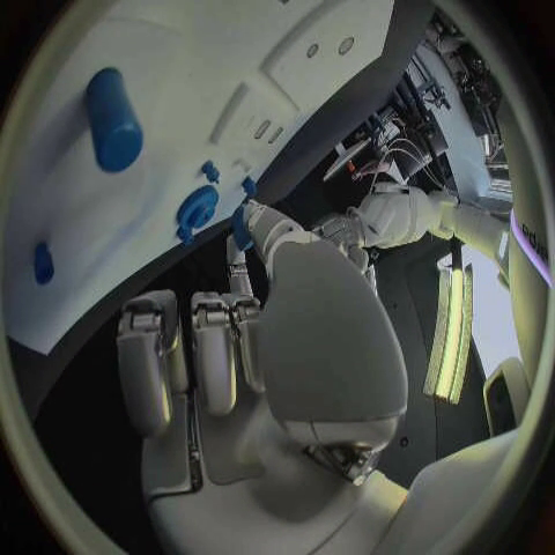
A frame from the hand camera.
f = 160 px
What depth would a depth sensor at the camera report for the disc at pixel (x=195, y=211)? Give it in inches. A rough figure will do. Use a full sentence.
The camera sees the disc at pixel (x=195, y=211) at a depth of 7 inches.

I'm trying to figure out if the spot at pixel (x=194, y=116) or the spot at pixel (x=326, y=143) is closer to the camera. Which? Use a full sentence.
Looking at the spot at pixel (x=194, y=116) and the spot at pixel (x=326, y=143), what sits nearer the lens is the spot at pixel (x=194, y=116).

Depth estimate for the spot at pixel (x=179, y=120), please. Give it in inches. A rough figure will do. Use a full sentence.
The spot at pixel (x=179, y=120) lies at roughly 3 inches from the camera.

